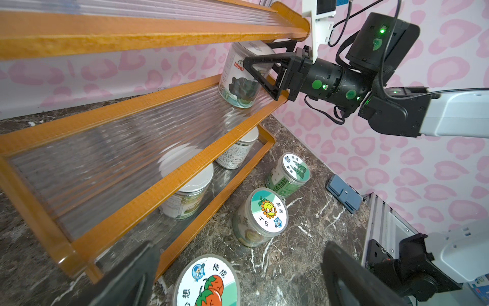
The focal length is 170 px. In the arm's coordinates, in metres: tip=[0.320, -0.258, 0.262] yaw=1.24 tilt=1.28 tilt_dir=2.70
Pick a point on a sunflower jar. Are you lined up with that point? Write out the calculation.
Sunflower jar: pixel (260, 219)
Where the gripper would land if lowered vertically: (192, 296)
Error right in the picture: about 0.099 m
Error up in the picture: about 0.104 m
Picture right, in the arm's axes = (cos(yaw), sin(yaw)) = (cos(1.24), sin(1.24)) = (0.325, 0.946)
Picture up, in the arm's axes = (-sin(yaw), cos(yaw)) = (-0.946, 0.325)
Move = error right * picture right + error up * picture up = 0.099 * (0.325, 0.946) + 0.104 * (-0.946, 0.325) = (-0.066, 0.127) m
Target = tip + move = (0.320, -0.258) + (-0.066, 0.127) = (0.254, -0.131) m
Length of the move = sqrt((-0.066)^2 + 0.127^2) = 0.143 m
Lined up (within 0.02 m)? 0.143 >= 0.02, so no
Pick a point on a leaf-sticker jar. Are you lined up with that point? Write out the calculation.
Leaf-sticker jar: pixel (289, 175)
Where the gripper would land if lowered vertically: (192, 296)
Error right in the picture: about 0.183 m
Error up in the picture: about 0.215 m
Picture right, in the arm's axes = (cos(yaw), sin(yaw)) = (cos(1.24), sin(1.24)) = (0.325, 0.946)
Picture up, in the arm's axes = (-sin(yaw), cos(yaw)) = (-0.946, 0.325)
Move = error right * picture right + error up * picture up = 0.183 * (0.325, 0.946) + 0.215 * (-0.946, 0.325) = (-0.144, 0.243) m
Target = tip + move = (0.320, -0.258) + (-0.144, 0.243) = (0.176, -0.015) m
Length of the move = sqrt((-0.144)^2 + 0.243^2) = 0.282 m
Lined up (within 0.02 m)? 0.282 >= 0.02, so no
